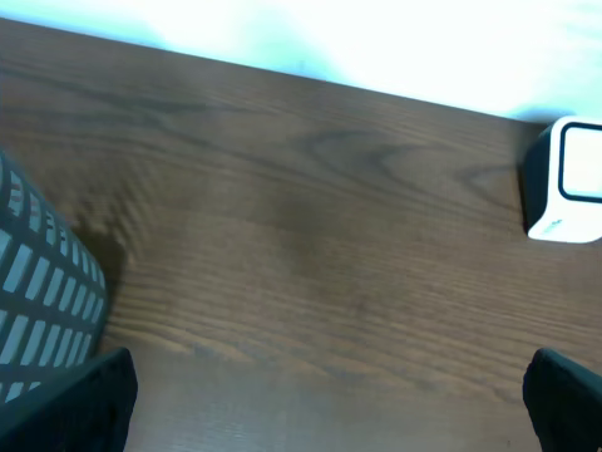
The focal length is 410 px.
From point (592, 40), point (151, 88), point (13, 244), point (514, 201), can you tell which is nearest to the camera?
point (13, 244)

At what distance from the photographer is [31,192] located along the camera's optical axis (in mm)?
253

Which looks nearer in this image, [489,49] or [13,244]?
[13,244]

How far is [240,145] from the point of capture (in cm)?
48.9

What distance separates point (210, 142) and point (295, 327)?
0.776ft

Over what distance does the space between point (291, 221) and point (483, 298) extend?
22.6cm

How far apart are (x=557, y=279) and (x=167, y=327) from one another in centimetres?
42.6

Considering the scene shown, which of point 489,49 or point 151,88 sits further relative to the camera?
point 151,88

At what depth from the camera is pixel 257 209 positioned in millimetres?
459

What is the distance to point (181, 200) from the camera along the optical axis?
0.46 m

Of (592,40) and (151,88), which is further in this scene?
(151,88)

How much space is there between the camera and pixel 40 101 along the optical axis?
498 millimetres

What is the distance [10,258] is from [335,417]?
0.29 meters

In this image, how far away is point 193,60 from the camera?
1.744 feet

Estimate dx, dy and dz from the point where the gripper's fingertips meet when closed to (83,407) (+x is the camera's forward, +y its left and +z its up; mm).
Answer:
(-13, 48, -2)

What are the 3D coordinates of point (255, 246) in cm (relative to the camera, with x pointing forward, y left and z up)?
(44.3, 4.8, -2.2)

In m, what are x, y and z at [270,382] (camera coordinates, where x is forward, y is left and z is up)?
(0.393, 0.029, -0.150)

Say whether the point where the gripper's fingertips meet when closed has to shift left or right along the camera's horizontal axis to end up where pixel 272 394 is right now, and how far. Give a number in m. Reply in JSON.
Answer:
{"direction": "left", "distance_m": 0.032}

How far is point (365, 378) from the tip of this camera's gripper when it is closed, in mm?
329

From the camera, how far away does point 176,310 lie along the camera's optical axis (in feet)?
1.36

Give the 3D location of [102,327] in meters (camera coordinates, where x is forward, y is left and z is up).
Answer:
(0.397, 0.188, -0.096)

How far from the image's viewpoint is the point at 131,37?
530 mm

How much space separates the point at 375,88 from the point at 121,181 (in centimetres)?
33.0

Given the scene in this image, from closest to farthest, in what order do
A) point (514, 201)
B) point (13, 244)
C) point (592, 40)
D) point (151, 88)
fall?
point (13, 244)
point (592, 40)
point (514, 201)
point (151, 88)

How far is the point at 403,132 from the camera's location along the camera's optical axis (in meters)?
0.51

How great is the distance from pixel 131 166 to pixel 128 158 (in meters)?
0.01

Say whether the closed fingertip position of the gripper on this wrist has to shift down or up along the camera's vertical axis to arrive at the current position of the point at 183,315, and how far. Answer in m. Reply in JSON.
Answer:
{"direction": "down", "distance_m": 0.055}
